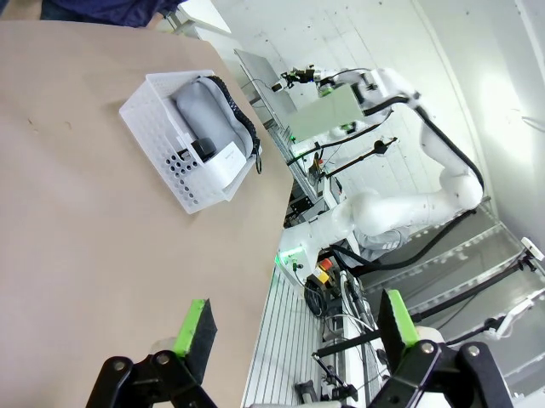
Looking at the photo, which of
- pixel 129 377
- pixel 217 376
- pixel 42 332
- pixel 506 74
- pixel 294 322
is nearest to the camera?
pixel 129 377

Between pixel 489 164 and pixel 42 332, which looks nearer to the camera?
pixel 42 332

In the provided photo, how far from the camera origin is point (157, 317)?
0.315m

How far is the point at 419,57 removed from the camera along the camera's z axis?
2.900 meters

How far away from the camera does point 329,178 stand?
8.595 feet

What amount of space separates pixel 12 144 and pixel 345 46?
350.2 centimetres

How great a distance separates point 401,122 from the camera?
10.833ft

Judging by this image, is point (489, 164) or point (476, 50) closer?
point (476, 50)

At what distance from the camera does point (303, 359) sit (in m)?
0.859

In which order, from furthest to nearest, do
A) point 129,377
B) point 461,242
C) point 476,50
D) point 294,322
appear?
point 461,242, point 476,50, point 294,322, point 129,377

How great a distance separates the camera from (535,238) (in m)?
2.606

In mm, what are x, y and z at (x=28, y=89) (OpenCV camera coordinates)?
(-280, -137, 256)

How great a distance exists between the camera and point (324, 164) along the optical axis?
2972 mm

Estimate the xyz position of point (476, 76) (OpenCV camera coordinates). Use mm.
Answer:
(2117, -1368, 2502)

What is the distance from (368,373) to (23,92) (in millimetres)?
1246

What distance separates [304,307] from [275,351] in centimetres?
30.8

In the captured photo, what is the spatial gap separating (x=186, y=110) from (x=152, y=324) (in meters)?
0.407

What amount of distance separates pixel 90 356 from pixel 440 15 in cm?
365.7

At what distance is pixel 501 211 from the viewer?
3241 millimetres

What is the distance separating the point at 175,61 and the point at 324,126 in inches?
15.13

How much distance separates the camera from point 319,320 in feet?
3.646

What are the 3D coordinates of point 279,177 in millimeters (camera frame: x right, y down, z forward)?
(23, -99, 975)

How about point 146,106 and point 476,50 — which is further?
point 476,50
